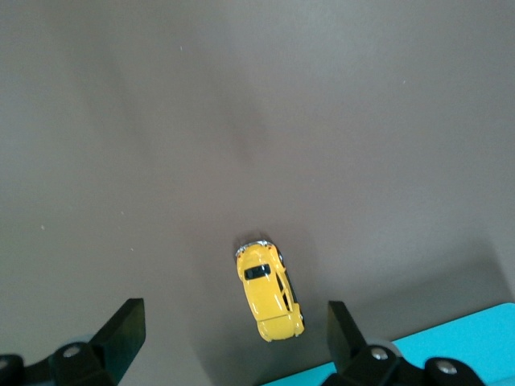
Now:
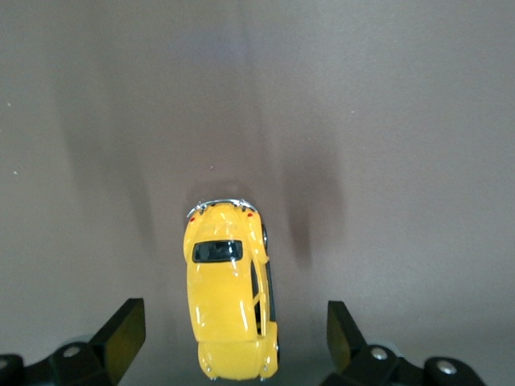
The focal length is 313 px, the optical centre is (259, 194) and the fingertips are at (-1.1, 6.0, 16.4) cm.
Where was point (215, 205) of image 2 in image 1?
[249, 246]
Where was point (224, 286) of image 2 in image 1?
[264, 289]
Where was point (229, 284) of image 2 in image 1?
[266, 288]
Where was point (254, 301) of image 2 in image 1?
[282, 294]
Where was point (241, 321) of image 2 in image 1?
[277, 305]
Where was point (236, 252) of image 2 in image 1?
[266, 270]
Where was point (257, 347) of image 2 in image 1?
[289, 318]
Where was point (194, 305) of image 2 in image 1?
[251, 303]
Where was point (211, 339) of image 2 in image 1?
[263, 318]
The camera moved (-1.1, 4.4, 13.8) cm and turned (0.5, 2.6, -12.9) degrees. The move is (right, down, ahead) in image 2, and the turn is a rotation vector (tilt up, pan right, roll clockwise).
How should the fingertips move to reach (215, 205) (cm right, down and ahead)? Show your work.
Same point in image 1: (249, 246)
Lens distortion: small
Without the rotation = (249, 246) rotated by (-0.5, -2.6, 12.9) degrees = (223, 244)
Shift in y = 244 - 205 = 39 px
Pixels from centre = 244 - 194 = 50 px
Depth = (focal length * move down - pixels from centre * move ahead) / shift = (313 * 4.4 - 50 * 13.8) / 39 = (1377.2 - 690) / 39 = 687.2 / 39 = 17.6 cm
Right of the camera = (x - centre x) * depth / focal length = (215 - 259) * 17.6 / 313 = -2.5 cm
Down from the camera = (y - centre y) * depth / focal length = (205 - 194) * 17.6 / 313 = 0.6 cm
From the fingertips = (right, down, depth) - fingertips = (-2.5, 0.6, 17.6) - (-1.1, 6.0, 16.4) = (-1.4, -5.4, 1.2) cm
Between the fingers? no
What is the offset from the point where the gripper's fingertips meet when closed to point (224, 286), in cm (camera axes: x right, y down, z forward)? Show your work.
Same point in image 1: (264, 289)
Lens distortion: small
Without the rotation = (264, 289) rotated by (-0.5, -2.6, 12.9) degrees = (228, 289)
Shift in x = 228 - 224 = 4 px, too small to triangulate
Depth ≈ 15.7 cm
Right of the camera = (x - centre x) * depth / focal length = (224 - 259) * 15.7 / 313 = -1.8 cm
Down from the camera = (y - centre y) * depth / focal length = (286 - 194) * 15.7 / 313 = 4.6 cm
From the fingertips = (right, down, depth) - fingertips = (-1.8, 4.6, 15.7) - (-1.1, 6.0, 16.4) = (-0.7, -1.4, -0.7) cm
Between the fingers? maybe
